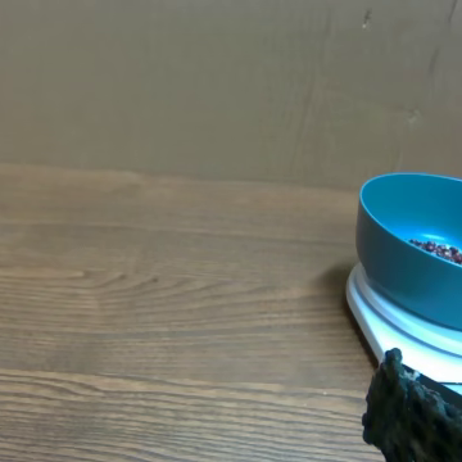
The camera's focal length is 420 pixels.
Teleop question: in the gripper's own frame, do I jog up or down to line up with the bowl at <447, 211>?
Down
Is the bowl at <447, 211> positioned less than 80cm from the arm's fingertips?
Yes
